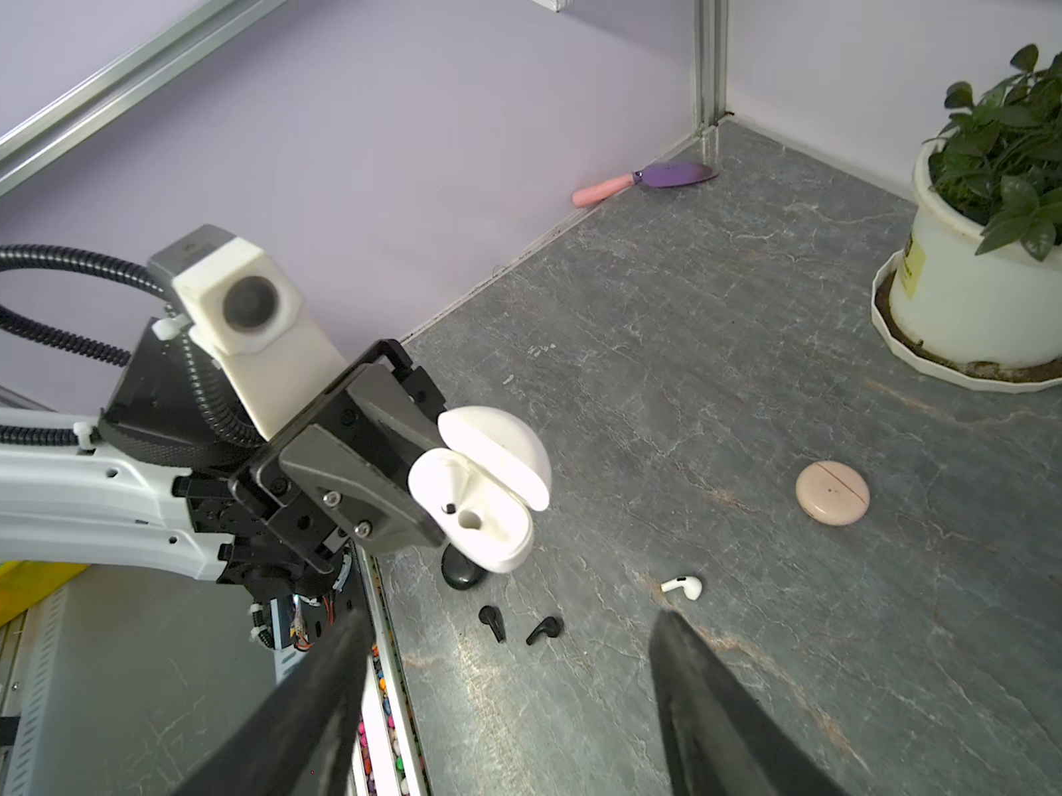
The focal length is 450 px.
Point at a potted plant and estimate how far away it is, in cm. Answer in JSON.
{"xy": [1015, 277], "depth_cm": 30.6}
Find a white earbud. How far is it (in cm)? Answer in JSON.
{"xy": [688, 582], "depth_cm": 37.3}
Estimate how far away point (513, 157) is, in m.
0.627
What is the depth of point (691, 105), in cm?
70.0
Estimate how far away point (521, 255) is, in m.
0.723
